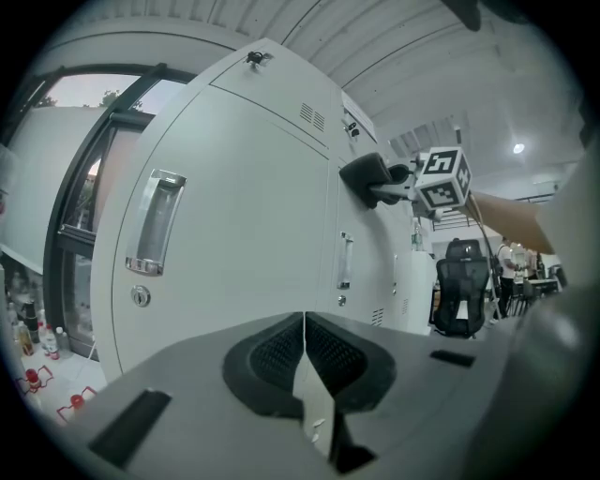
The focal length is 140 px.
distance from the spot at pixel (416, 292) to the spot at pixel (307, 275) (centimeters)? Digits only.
68.3
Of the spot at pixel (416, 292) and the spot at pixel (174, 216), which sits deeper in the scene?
spot at pixel (416, 292)
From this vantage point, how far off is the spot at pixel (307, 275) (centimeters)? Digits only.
20.8
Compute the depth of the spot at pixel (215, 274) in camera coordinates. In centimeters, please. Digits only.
13.8
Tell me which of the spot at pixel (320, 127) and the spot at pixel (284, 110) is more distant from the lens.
spot at pixel (320, 127)
